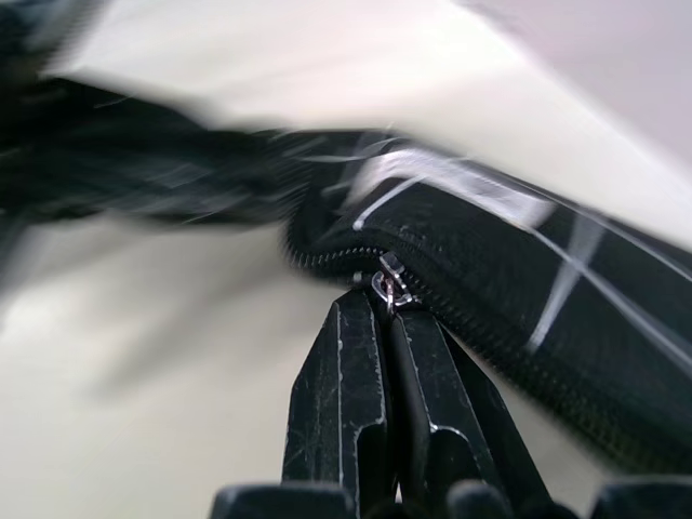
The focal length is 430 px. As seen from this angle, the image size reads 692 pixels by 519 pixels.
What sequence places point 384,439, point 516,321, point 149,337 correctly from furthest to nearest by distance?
point 149,337, point 516,321, point 384,439

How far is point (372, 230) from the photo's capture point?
0.092 metres

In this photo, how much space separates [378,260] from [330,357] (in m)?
0.027

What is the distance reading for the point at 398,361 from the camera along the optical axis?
0.069m

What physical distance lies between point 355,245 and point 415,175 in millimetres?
35

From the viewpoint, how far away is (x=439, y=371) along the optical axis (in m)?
0.065

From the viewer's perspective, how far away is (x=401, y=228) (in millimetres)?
92

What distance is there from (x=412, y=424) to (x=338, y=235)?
0.154 ft

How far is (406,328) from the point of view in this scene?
7.3cm

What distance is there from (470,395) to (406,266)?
0.098ft

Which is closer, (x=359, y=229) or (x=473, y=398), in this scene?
(x=473, y=398)

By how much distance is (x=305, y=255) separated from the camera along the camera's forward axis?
0.324 ft

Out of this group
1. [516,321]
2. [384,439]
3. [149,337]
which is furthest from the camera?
[149,337]

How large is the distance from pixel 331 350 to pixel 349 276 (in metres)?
0.025

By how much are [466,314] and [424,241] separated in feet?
0.060

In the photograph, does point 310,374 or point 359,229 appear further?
point 359,229

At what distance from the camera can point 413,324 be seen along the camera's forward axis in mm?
74

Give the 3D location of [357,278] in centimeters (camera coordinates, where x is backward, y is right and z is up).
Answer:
(-8.9, 0.4, -0.4)

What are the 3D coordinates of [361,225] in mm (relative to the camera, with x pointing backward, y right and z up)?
(-95, 5, 7)

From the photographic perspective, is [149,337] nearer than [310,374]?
No

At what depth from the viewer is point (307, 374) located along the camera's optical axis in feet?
0.220

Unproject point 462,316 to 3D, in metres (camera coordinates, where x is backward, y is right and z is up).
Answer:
(-0.079, 0.023, -0.011)

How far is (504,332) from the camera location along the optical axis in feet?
0.258
